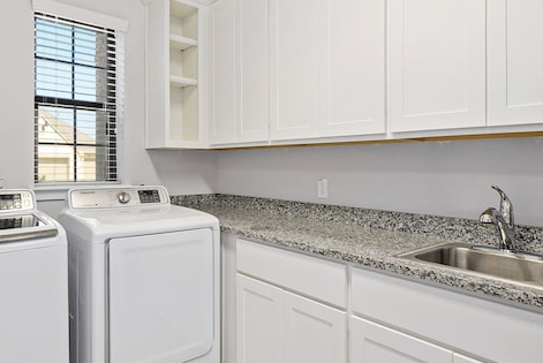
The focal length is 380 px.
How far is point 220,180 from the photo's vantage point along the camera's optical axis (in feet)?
10.4

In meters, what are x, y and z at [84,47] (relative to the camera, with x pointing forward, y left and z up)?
(2.44, 1.27, 0.91)

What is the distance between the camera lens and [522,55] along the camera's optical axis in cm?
133

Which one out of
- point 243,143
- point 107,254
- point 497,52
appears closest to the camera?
point 497,52

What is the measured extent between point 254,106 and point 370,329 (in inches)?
55.7

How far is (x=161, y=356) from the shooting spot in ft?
6.09

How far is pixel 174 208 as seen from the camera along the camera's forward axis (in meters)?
2.37

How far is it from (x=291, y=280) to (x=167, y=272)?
2.00 ft

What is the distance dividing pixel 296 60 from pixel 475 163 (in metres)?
1.00

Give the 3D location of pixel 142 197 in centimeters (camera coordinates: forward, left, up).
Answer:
(240, 84, -10)

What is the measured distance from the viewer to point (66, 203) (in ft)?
7.06

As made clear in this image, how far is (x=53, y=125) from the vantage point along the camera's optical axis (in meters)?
2.33

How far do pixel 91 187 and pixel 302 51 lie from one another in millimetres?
1536

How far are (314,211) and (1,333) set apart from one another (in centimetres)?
168

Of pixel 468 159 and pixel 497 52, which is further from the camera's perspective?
pixel 468 159

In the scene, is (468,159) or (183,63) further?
(183,63)

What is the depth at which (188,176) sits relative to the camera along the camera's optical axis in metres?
3.00

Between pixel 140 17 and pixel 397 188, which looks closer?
pixel 397 188

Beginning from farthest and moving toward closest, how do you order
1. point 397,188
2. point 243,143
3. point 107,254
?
point 243,143 → point 397,188 → point 107,254

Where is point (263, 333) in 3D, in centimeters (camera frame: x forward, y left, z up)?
(190, 5, -75)

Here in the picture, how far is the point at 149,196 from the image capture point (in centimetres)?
243

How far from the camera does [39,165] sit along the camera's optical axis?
228cm

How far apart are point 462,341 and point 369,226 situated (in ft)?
3.04
